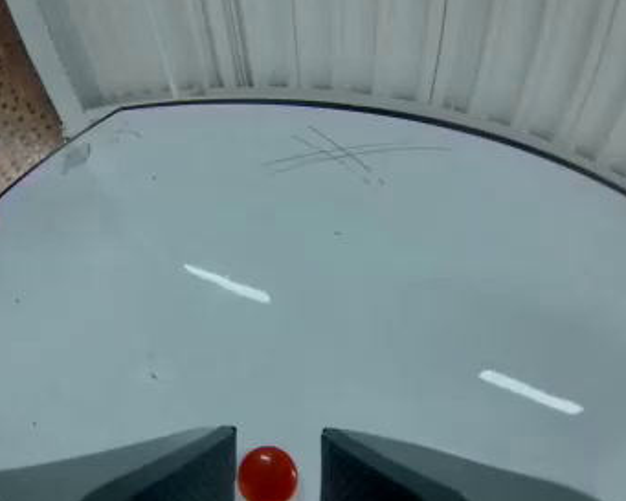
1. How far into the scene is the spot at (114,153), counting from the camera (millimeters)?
381 mm
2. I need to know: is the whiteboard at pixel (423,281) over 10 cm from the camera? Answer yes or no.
Yes
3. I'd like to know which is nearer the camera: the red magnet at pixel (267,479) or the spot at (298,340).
The red magnet at pixel (267,479)
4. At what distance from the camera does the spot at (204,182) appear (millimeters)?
293 mm
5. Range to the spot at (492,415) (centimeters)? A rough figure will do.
13 cm
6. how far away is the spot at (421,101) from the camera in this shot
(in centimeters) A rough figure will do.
150 cm
